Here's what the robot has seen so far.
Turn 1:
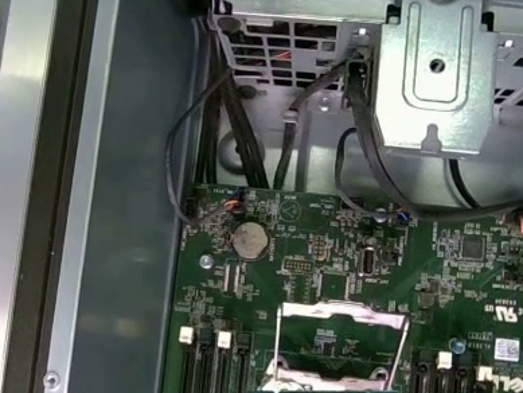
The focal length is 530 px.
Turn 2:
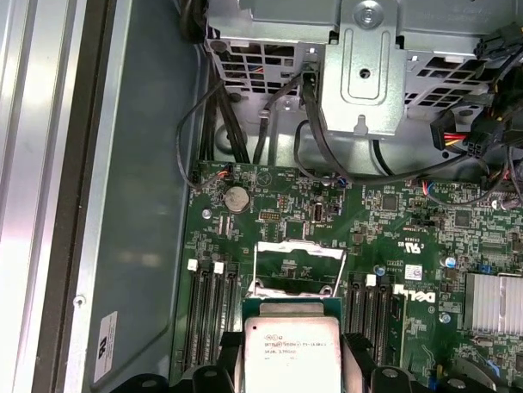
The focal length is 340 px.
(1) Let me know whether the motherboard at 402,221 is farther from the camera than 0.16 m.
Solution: yes
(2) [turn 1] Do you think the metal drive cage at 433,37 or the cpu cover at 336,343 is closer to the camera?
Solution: the metal drive cage
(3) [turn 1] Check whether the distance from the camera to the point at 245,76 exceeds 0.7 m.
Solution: no
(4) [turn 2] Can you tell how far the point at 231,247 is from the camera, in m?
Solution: about 0.276 m
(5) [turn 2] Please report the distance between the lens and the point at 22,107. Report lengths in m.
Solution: about 0.323 m
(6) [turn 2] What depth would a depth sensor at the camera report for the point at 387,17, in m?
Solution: about 0.201 m
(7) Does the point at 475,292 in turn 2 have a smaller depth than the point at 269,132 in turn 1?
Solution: yes
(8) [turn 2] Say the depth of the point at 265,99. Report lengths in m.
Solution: about 0.301 m
